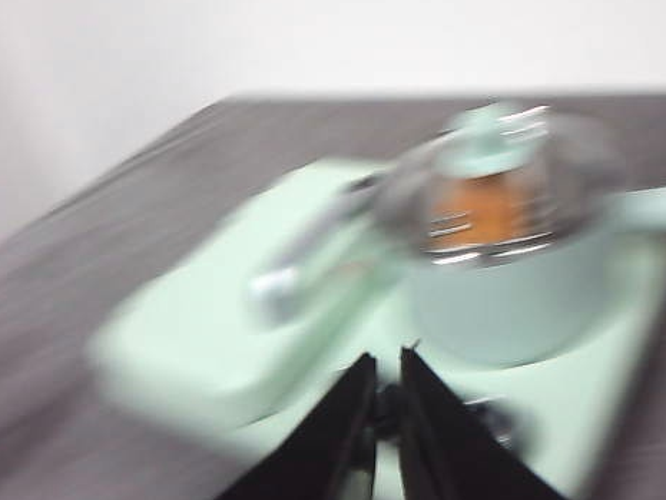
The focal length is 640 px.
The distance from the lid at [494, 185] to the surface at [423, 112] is forty-eight centimetres.
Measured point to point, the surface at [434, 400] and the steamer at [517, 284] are twenty-seven centimetres apart.
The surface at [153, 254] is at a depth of seventy-five centimetres.
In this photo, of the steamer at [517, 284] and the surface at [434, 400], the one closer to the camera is the surface at [434, 400].
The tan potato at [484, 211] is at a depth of thirty-nine centimetres.
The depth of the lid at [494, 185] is thirty-nine centimetres.
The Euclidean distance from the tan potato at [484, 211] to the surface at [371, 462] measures thirty centimetres.
